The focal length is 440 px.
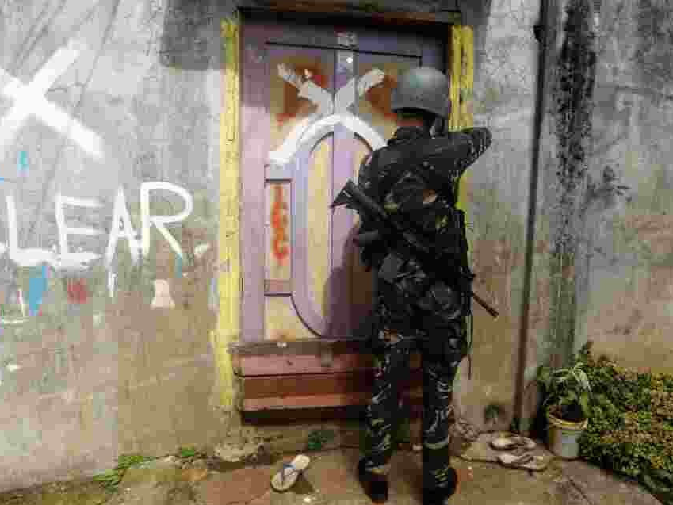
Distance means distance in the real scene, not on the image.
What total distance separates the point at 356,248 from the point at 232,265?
81cm

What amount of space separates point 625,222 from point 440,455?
208 cm

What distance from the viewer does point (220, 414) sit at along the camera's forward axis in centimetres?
267

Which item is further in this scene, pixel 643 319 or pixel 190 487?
pixel 643 319

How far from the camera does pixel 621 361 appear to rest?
3268 millimetres

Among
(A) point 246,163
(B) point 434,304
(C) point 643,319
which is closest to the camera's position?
(B) point 434,304

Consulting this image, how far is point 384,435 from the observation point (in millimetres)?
2322

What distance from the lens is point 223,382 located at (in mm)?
2653

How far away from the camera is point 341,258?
287cm

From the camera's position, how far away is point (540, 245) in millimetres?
2929

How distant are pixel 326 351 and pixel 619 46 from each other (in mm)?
2753

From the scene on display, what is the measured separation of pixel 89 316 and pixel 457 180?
2.11 meters

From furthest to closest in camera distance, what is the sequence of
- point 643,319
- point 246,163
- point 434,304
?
point 643,319 → point 246,163 → point 434,304

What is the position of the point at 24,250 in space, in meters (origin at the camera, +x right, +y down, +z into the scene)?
(-1.66, -0.01, 2.30)

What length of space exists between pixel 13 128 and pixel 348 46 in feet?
6.31

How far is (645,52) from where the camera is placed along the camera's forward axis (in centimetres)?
301

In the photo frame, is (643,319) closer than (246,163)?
No

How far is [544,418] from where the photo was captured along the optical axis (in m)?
3.06

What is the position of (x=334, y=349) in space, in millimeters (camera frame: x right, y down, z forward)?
(-18, 607, 2799)

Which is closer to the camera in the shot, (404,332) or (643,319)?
(404,332)

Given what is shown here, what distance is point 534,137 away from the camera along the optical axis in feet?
9.51

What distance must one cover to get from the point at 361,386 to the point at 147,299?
1.40 metres

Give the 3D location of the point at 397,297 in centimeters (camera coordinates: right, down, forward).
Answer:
(30, 23, 225)
